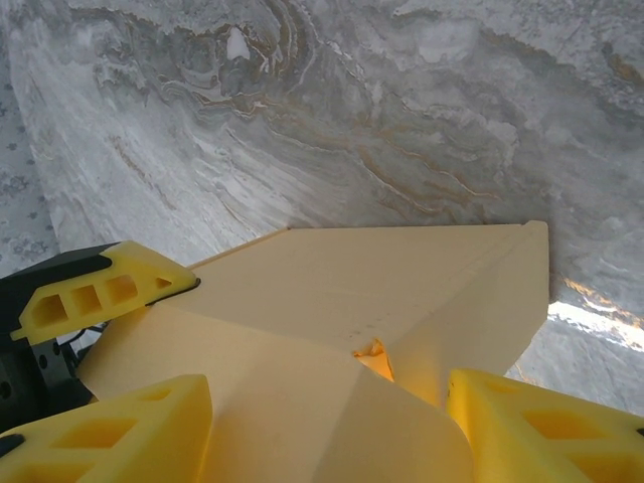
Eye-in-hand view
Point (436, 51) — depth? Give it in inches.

6.3 inches

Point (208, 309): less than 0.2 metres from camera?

Yes

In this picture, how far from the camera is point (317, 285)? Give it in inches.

5.3 inches

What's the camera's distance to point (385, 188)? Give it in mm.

196 millimetres

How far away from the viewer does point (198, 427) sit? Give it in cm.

8.6 centimetres

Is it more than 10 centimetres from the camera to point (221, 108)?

Yes

